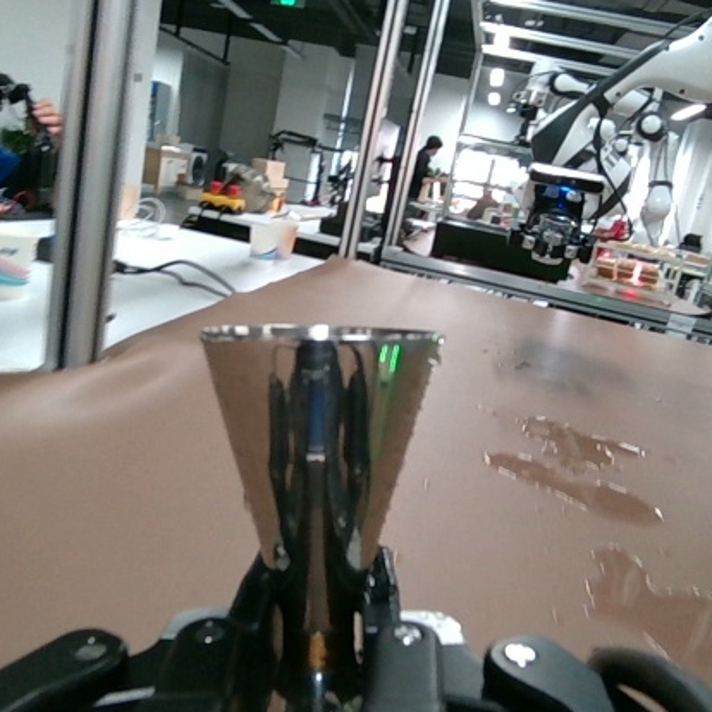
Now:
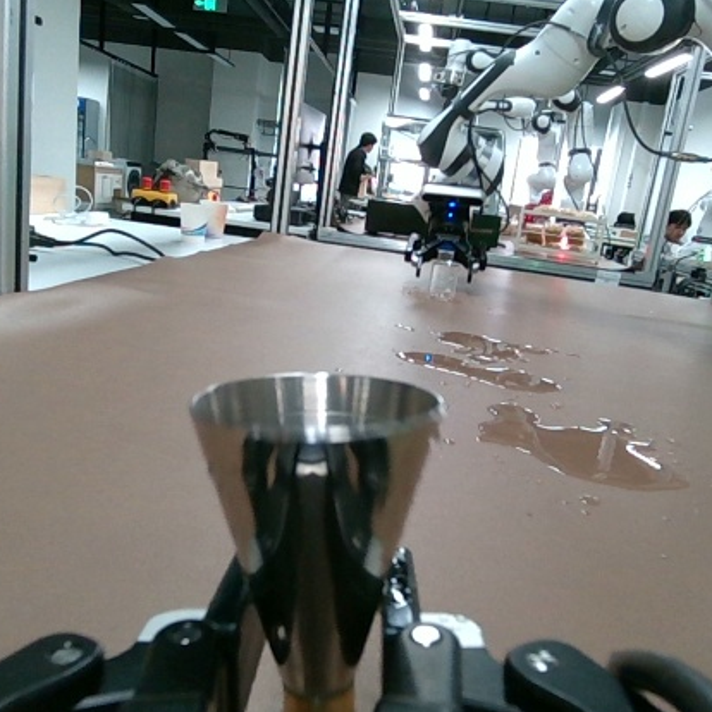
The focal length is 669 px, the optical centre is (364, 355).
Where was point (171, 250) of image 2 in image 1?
[240, 279]
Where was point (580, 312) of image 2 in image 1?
[664, 384]
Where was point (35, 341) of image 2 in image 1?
[111, 433]
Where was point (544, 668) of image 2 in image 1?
on the gripper
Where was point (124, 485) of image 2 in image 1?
hidden
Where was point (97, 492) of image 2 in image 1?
hidden
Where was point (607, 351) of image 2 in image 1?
[703, 452]
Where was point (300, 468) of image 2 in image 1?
moved
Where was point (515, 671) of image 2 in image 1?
on the gripper
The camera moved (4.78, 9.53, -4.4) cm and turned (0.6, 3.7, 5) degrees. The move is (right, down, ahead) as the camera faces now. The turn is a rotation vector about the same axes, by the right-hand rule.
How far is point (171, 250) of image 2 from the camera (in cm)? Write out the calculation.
In image 1: (240, 279)
Lens distortion: small
Without the rotation = (240, 279) rotated by (-0.6, -3.7, -5) degrees = (189, 298)
Parallax in y = 298 - 250 = 48 px
Pixels from centre = 298 - 355 = -57 px
Depth = (focal length × move down - pixels from centre × move ahead) / parallax = (669 × 9.53 - (-57) × (-4.4)) / 48 = (6375.57 - 250.8) / 48 = 6124.77 / 48 = 127.6 cm
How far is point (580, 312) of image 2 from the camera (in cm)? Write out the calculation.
In image 1: (664, 384)
Lens distortion: small
Without the rotation = (664, 384) rotated by (-0.6, -3.7, -5) degrees = (615, 366)
Parallax in y = 366 - 312 = 54 px
Pixels from centre = 366 - 355 = 11 px
Depth = (focal length × move down - pixels from centre × move ahead) / parallax = (669 × 9.53 - 11 × (-4.4)) / 54 = (6375.57 - (-48.4)) / 54 = 6423.97 / 54 = 119.0 cm
